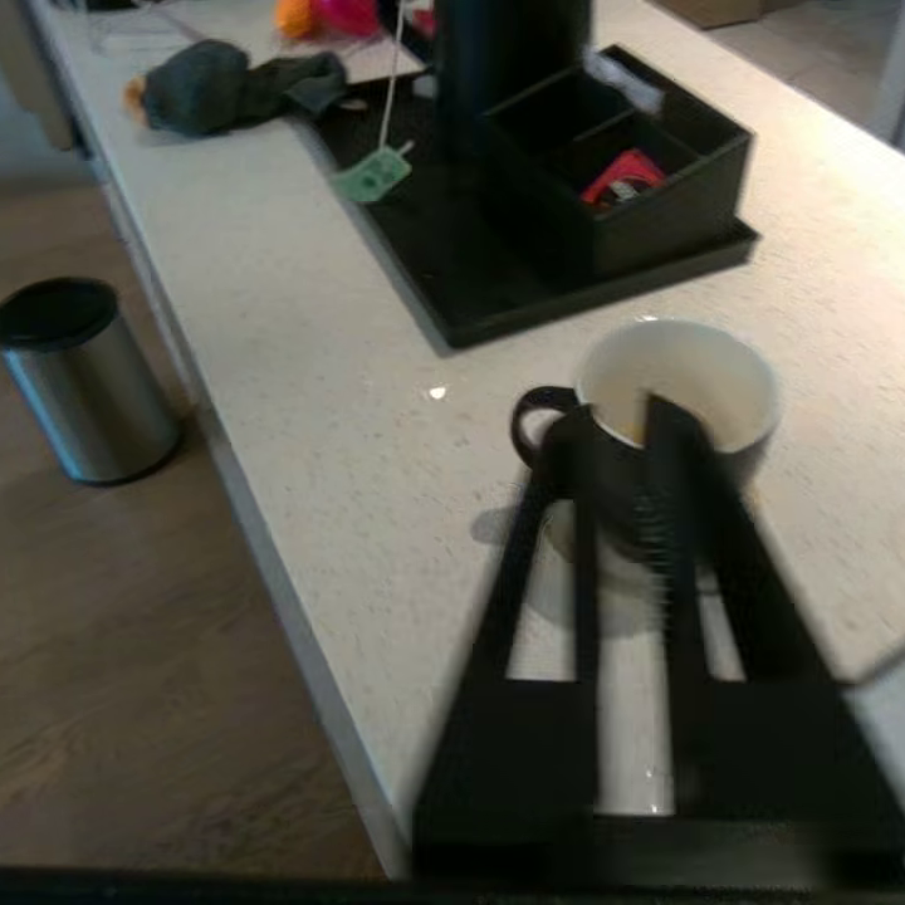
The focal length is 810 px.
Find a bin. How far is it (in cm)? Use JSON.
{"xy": [82, 378], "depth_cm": 135.3}
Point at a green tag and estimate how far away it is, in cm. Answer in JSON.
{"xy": [371, 177], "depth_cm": 62.2}
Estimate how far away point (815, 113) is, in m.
0.730
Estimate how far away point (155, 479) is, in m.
1.507
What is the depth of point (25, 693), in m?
1.236
